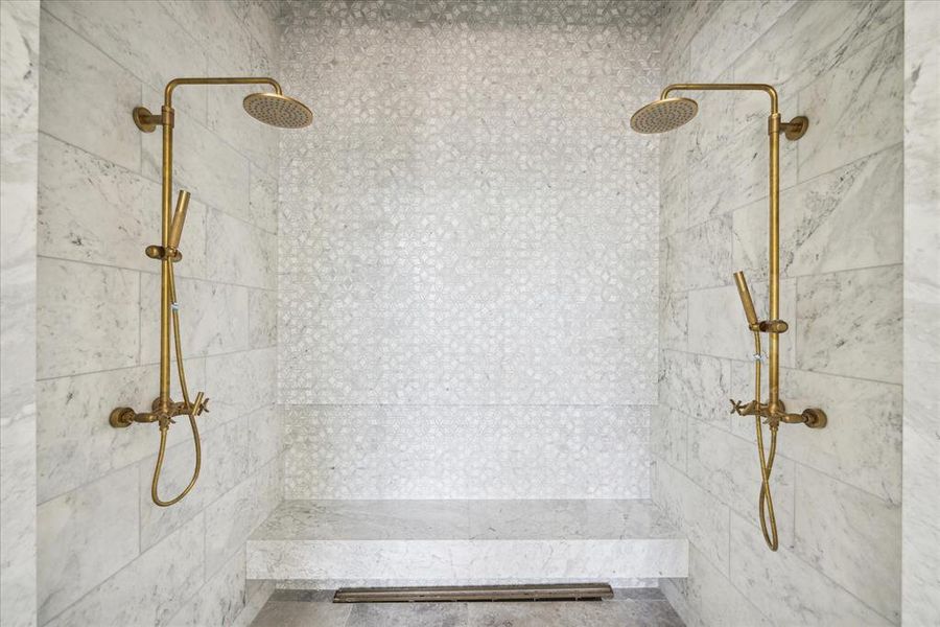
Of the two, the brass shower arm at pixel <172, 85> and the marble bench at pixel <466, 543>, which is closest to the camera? The brass shower arm.
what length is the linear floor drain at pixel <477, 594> 1.27 m.
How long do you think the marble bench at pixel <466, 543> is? 1.84 m.
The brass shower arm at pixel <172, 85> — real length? 0.44 m.
